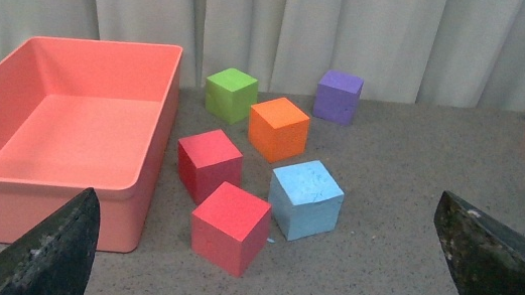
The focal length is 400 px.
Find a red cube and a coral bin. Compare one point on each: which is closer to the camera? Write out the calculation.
Red cube: at (231, 223), depth ≈ 39.0 cm
Coral bin: at (72, 115), depth ≈ 63.3 cm
Depths: 39.0 < 63.3
Answer: red cube
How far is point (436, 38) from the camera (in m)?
0.686
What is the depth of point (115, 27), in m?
0.696
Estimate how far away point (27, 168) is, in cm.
52.6
